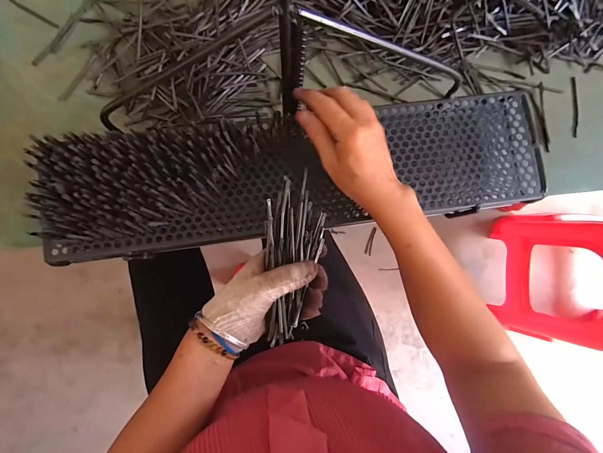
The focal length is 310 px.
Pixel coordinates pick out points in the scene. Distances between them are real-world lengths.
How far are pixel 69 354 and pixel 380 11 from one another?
127.3 centimetres

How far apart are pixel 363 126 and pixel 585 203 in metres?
1.353

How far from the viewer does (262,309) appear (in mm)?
304

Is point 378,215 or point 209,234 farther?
point 209,234

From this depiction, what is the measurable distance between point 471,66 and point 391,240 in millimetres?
335

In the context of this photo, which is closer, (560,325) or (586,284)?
(560,325)

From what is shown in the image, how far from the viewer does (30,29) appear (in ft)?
1.473

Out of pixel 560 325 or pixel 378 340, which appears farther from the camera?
pixel 560 325

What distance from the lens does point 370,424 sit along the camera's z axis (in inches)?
10.87

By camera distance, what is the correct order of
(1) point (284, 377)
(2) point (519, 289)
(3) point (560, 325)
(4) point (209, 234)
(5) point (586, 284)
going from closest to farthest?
(4) point (209, 234) → (1) point (284, 377) → (3) point (560, 325) → (2) point (519, 289) → (5) point (586, 284)

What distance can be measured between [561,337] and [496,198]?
0.780 meters

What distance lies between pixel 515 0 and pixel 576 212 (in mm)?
1101

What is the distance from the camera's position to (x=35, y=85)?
45.1cm

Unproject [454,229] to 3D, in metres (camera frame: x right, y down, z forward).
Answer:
(0.528, 0.010, 1.066)

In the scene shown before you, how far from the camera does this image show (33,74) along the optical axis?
1.476ft

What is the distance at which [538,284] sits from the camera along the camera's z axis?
1111 mm

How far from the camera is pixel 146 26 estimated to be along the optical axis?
0.451m

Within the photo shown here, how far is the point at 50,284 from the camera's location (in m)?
1.012

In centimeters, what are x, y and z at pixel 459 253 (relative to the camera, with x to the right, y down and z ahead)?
(55.3, 9.4, 107.7)

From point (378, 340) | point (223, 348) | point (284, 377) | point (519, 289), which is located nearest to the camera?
point (223, 348)

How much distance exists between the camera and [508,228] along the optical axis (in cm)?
104.1

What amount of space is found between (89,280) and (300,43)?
43.76 inches

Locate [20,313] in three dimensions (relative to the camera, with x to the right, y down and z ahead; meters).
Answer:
(-0.908, 0.281, 0.997)
